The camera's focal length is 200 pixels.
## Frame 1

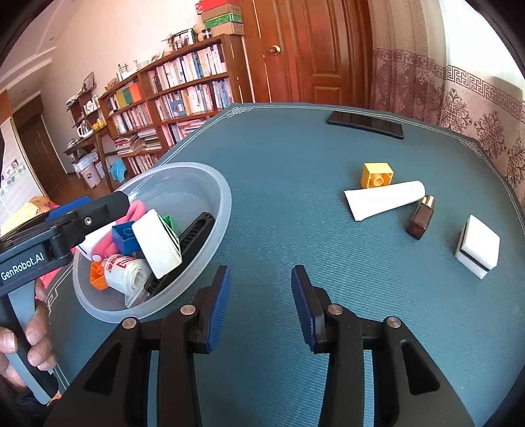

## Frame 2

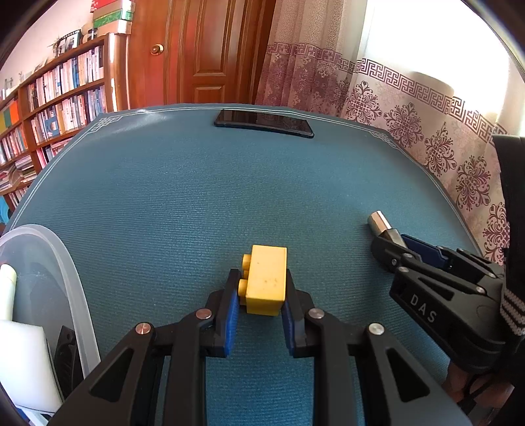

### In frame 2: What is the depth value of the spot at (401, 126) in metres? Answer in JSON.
{"result_m": 0.411}

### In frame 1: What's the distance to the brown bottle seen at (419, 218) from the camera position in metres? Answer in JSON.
{"result_m": 0.152}

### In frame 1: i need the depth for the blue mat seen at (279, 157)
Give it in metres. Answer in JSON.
{"result_m": 0.295}

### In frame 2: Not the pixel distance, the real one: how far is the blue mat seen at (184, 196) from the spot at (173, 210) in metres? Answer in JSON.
{"result_m": 0.019}

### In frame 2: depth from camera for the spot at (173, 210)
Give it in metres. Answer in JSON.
{"result_m": 0.161}

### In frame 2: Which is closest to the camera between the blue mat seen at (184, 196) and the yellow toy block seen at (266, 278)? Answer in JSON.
{"result": "yellow toy block"}

